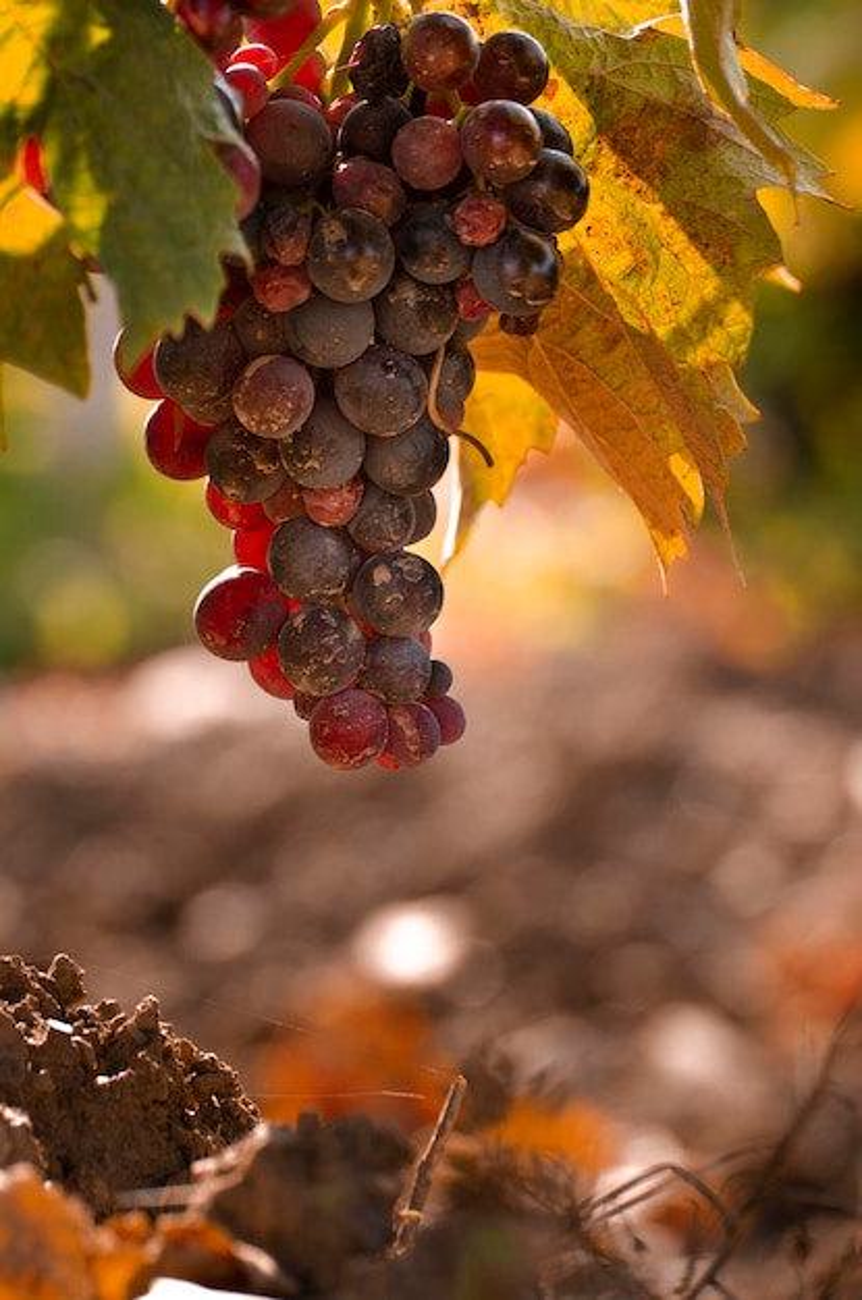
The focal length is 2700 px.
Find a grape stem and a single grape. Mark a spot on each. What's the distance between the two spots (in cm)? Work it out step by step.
Grape stem: pixel (441, 418), depth ≈ 44.3 cm
Single grape: pixel (200, 368), depth ≈ 42.3 cm
Gap in the image plane ≈ 3.8 cm
Depth gap = 44.3 − 42.3 = 2.0 cm
Total distance = √(gap in the image plane² + depth gap²) = √(3.8² + 2.0²) = 4.3 cm
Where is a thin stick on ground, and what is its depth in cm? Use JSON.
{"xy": [426, 1170], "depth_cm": 43.2}
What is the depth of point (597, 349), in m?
0.472
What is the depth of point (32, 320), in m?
0.409
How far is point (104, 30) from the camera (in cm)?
40.1
